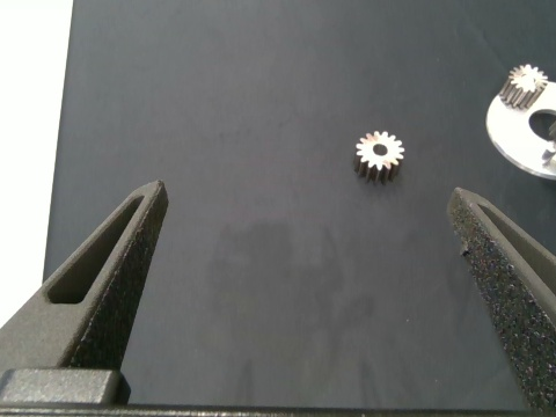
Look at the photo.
[request] Is distance camera to the silver disc smaller than 10 inches? Reply YES or NO.
[reply] NO
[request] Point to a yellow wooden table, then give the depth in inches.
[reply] yellow wooden table not found
[request] Depth-wise, the small gear at (526, 85) or the surface at (107, 71): which comes first?
[reply] the small gear at (526, 85)
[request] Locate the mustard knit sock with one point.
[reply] no mustard knit sock in view
[request] Guess how far the surface at (326, 67) is from the lens.
[reply] about 20.2 inches
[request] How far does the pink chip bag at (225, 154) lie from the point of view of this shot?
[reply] not in this picture
[request] Where in the image do you see the lone silver gear, and how far from the camera (in inches)?
[reply] (378, 154), 16.2 inches
[request] I'd like to know the distance between the dark mat at (254, 116) and the surface at (428, 67).
[reply] about 9.6 inches
